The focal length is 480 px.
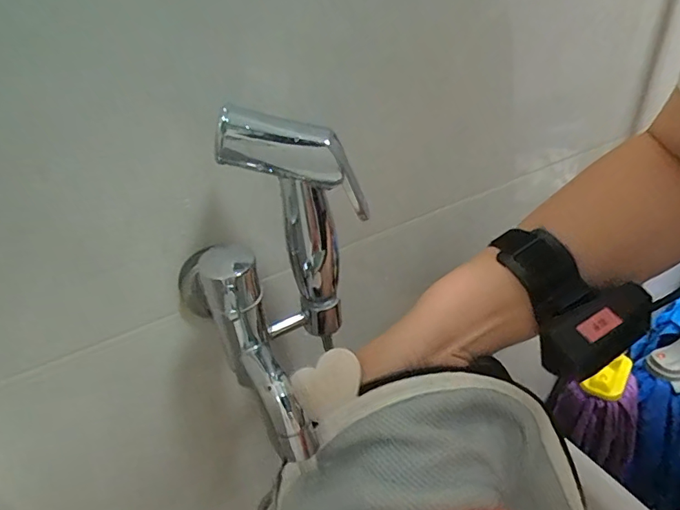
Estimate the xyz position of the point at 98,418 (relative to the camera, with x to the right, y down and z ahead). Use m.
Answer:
(-0.158, 0.107, 0.313)

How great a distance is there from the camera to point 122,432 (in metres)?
0.328

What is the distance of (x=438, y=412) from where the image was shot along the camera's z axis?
0.261 meters

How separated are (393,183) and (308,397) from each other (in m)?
0.171

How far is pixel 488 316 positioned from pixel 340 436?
117 millimetres

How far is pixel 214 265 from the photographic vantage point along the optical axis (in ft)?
0.868

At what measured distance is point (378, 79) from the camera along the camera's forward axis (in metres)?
0.320

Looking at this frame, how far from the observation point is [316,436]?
27.4 cm

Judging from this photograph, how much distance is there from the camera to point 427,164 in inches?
14.66

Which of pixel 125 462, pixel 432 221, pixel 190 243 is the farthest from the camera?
pixel 432 221

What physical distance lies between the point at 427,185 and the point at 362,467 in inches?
8.60

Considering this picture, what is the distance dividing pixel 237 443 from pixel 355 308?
5.76 inches

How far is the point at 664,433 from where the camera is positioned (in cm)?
65.1

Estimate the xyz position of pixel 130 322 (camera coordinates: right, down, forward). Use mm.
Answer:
(-130, 42, 297)

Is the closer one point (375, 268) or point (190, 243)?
point (190, 243)

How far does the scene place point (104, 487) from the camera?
344 mm

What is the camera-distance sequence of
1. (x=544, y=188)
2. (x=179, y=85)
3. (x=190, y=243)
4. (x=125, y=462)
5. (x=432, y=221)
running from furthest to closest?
(x=544, y=188)
(x=432, y=221)
(x=125, y=462)
(x=190, y=243)
(x=179, y=85)

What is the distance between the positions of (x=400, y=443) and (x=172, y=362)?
16.3cm

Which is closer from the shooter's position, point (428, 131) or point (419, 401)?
point (419, 401)

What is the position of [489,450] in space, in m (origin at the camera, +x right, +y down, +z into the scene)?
(0.080, 0.105, 0.258)

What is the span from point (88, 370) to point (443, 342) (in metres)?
0.220

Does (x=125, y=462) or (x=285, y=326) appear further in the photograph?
(x=125, y=462)

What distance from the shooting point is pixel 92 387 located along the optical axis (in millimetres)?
302
